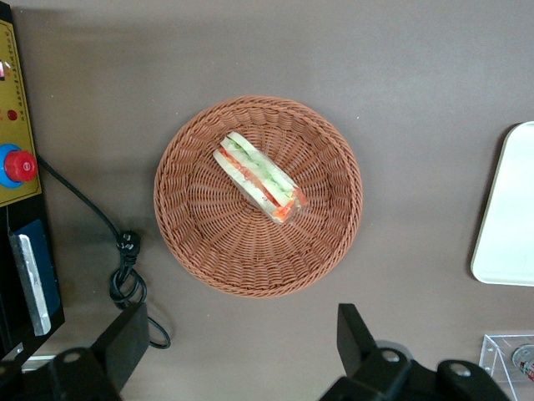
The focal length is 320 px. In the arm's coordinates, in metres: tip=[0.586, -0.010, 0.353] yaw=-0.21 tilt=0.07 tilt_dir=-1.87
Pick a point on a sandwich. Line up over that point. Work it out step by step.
Sandwich: at (259, 176)
Spot straight below the gripper: (259, 203)
Offset right in the picture ≈ 0.000 m
Offset up in the picture ≈ 0.030 m
Picture right, in the arm's axes = (cos(yaw), sin(yaw)) = (cos(-0.21), sin(-0.21)) = (0.978, -0.208)
Picture up, in the arm's axes = (-sin(yaw), cos(yaw)) = (0.208, 0.978)
Move = offset right * picture right + offset up * picture up = 0.000 * (0.978, -0.208) + 0.030 * (0.208, 0.978) = (0.006, 0.029) m
Target = tip + move = (0.586, -0.010) + (0.006, 0.029) = (0.592, 0.019) m
Length of the move = sqrt(0.006^2 + 0.029^2) = 0.030 m
Lined up before moving (within 0.02 m)? 0.030 >= 0.02, so no
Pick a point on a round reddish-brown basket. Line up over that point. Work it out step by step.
Round reddish-brown basket: at (179, 225)
Spot straight below the gripper: (259, 203)
Offset right in the picture ≈ -0.124 m
Offset up in the picture ≈ -0.053 m
Picture right, in the arm's axes = (cos(yaw), sin(yaw)) = (cos(-0.21), sin(-0.21)) = (0.978, -0.208)
Picture up, in the arm's axes = (-sin(yaw), cos(yaw)) = (0.208, 0.978)
Move = offset right * picture right + offset up * picture up = -0.124 * (0.978, -0.208) + (-0.053) * (0.208, 0.978) = (-0.132, -0.026) m
Target = tip + move = (0.586, -0.010) + (-0.132, -0.026) = (0.454, -0.036) m
Length of the move = sqrt((-0.132)^2 + (-0.026)^2) = 0.135 m
Lined up before moving (within 0.02 m)? 0.135 >= 0.02, so no
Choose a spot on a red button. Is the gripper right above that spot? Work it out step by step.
Red button: at (17, 162)
Spot straight below the gripper: (259, 203)
Offset right in the picture ≈ -0.304 m
Offset up in the picture ≈ 0.052 m
Picture right, in the arm's axes = (cos(yaw), sin(yaw)) = (cos(-0.21), sin(-0.21)) = (0.978, -0.208)
Picture up, in the arm's axes = (-sin(yaw), cos(yaw)) = (0.208, 0.978)
Move = offset right * picture right + offset up * picture up = -0.304 * (0.978, -0.208) + 0.052 * (0.208, 0.978) = (-0.286, 0.114) m
Target = tip + move = (0.586, -0.010) + (-0.286, 0.114) = (0.300, 0.104) m
Length of the move = sqrt((-0.286)^2 + 0.114^2) = 0.308 m
Lined up (within 0.02 m)? 0.308 >= 0.02, so no
